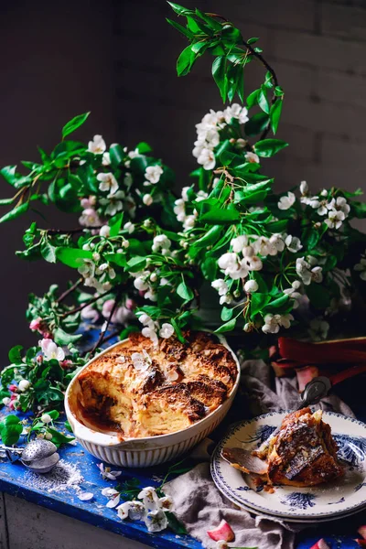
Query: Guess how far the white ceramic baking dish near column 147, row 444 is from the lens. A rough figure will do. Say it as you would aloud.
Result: One hundred forty-nine centimetres
